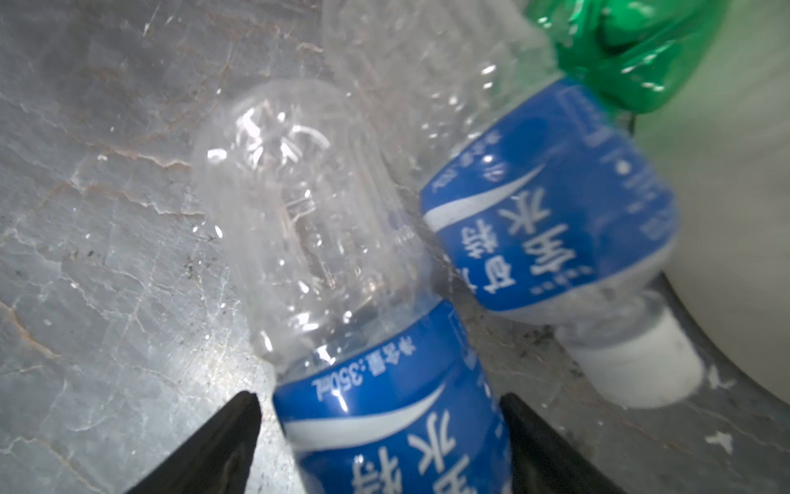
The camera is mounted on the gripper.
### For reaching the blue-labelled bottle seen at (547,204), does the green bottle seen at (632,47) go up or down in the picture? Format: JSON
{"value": "down"}

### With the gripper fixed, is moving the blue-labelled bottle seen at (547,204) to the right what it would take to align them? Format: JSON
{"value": false}

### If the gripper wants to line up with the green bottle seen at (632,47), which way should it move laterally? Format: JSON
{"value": "right"}

